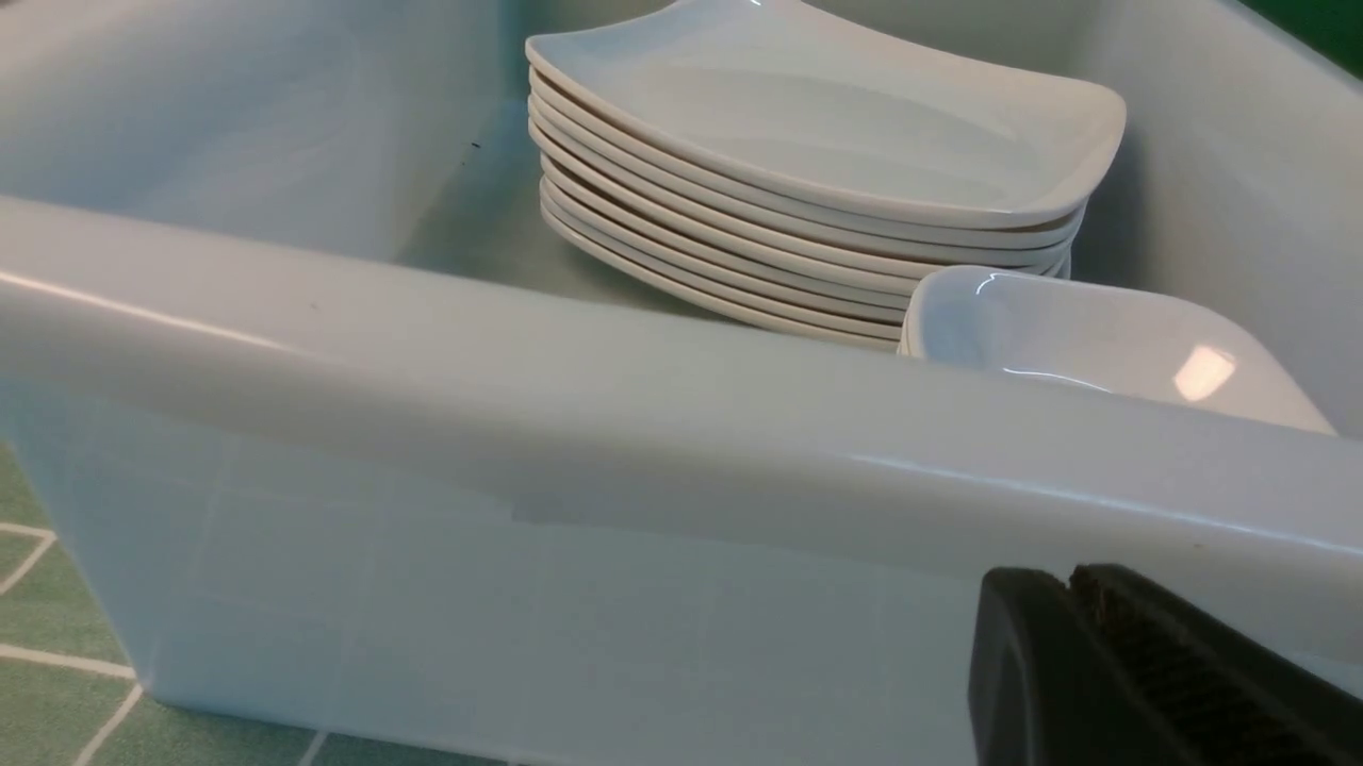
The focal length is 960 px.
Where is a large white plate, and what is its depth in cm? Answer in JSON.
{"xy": [887, 129], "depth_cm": 44.7}
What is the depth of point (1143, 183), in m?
0.461
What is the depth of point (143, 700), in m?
0.249
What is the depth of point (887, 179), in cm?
40.3
